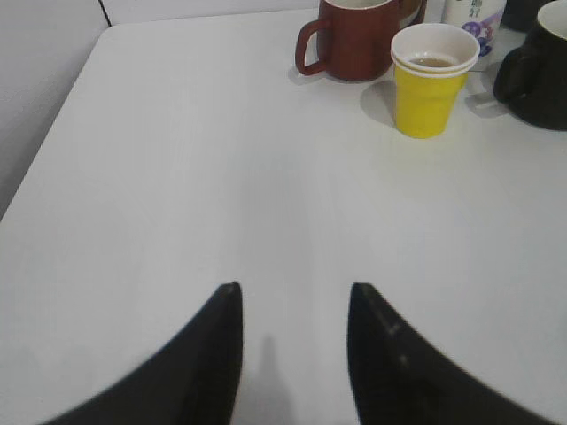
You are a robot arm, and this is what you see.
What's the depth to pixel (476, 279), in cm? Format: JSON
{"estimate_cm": 30.7}

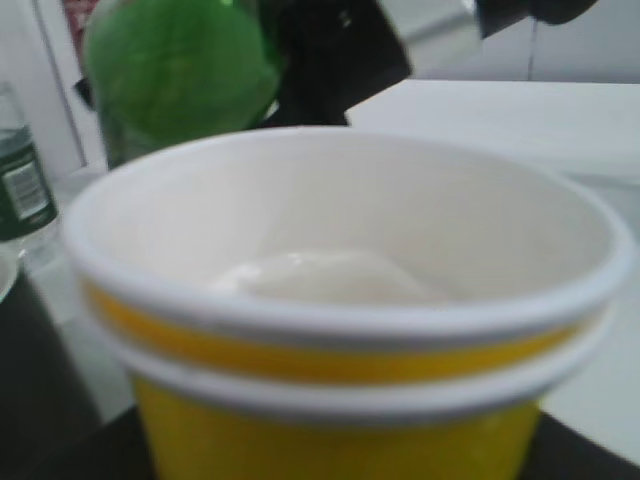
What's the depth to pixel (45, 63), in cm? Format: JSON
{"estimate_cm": 40.4}

